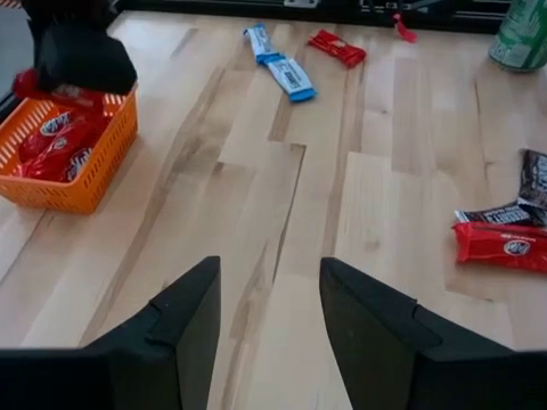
For alignment with the dark brown candy bar seen at (537, 193), is a rightward move of the end effector required?
Answer:
yes
Would moving the gripper 0.3 m in its pointing direction leave it still before the dark brown candy bar seen at (537, 193)?
Answer:
no
